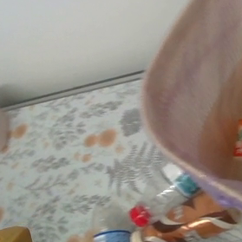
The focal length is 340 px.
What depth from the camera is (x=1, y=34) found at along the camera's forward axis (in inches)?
28.66

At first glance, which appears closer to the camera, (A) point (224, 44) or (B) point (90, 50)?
(A) point (224, 44)

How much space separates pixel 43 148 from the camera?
0.763 m

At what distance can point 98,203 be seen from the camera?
61.5 centimetres

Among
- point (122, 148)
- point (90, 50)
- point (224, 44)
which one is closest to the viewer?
point (224, 44)

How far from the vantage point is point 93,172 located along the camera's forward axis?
0.656m

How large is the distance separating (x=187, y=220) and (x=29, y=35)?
494mm

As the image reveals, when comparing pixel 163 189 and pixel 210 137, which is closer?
pixel 210 137

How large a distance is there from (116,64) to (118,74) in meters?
0.036

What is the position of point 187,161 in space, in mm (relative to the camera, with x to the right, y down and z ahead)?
(43, 26, 220)

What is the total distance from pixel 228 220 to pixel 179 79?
0.227 m

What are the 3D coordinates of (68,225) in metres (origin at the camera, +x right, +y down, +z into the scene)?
(-0.095, 0.189, 0.627)

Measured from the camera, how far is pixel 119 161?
0.636 m

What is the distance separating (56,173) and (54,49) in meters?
0.264

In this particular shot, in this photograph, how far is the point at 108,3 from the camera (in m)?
0.612

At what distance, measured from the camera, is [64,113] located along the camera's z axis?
0.782 meters

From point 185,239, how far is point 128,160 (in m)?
0.203

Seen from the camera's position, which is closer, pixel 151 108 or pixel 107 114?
pixel 151 108

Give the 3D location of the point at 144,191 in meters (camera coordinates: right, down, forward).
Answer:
(0.040, 0.119, 0.577)

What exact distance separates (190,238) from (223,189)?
0.947ft

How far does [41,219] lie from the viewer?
0.666 m

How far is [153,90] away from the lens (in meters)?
0.274

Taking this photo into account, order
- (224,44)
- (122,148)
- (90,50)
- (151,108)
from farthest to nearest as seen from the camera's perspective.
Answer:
(90,50) → (122,148) → (224,44) → (151,108)
